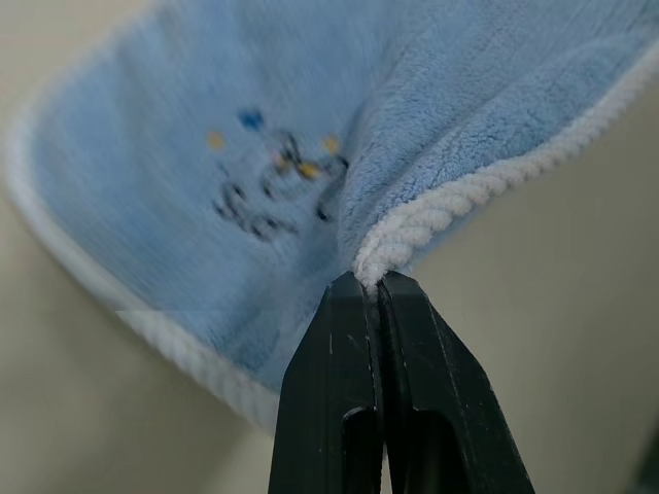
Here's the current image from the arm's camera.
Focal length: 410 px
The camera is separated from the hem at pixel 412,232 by 9.5 centimetres.
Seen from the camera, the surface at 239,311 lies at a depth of 12.7 centimetres.
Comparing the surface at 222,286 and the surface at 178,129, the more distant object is the surface at 178,129.
